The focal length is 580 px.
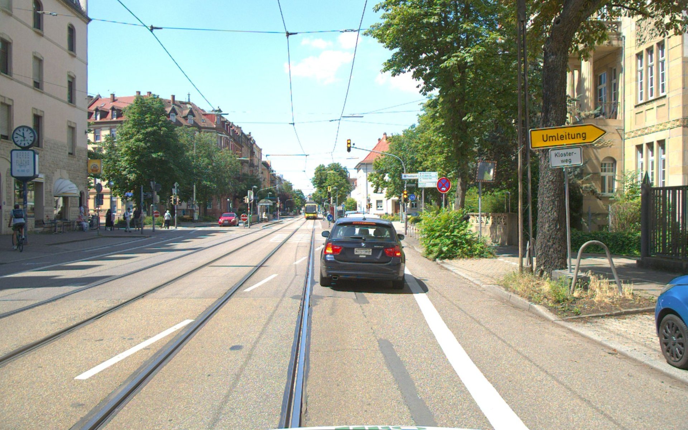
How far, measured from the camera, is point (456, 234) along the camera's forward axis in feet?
66.4

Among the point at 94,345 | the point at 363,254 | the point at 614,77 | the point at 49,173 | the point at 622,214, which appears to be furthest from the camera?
the point at 49,173

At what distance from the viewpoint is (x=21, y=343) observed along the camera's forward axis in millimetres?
6742

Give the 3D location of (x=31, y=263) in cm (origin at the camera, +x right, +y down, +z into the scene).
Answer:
(-1077, 169, 1959)

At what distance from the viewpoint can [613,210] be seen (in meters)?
24.7

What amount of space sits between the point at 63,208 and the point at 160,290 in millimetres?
33238

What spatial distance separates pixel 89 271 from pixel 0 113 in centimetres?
2124

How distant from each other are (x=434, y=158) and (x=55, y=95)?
94.5 feet

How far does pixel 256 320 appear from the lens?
27.0 ft

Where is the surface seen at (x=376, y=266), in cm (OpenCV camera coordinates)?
(52, 102, 1120)

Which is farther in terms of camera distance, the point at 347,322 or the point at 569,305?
the point at 569,305

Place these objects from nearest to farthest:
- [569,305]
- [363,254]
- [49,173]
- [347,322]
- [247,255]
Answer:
1. [347,322]
2. [569,305]
3. [363,254]
4. [247,255]
5. [49,173]

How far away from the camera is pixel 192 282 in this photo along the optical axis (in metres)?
12.9

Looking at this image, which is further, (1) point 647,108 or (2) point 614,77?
(2) point 614,77

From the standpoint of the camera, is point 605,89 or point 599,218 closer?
point 599,218

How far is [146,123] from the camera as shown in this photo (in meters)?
60.7

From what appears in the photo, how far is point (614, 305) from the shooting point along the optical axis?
9.50 m

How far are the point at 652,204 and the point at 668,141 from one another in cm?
1067

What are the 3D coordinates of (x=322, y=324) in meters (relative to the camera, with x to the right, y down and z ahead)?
(-0.38, 1.51, 8.11)

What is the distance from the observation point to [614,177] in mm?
27933

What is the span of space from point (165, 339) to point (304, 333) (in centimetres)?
176

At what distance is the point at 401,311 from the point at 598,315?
3.13 metres

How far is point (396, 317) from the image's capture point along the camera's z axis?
8759mm
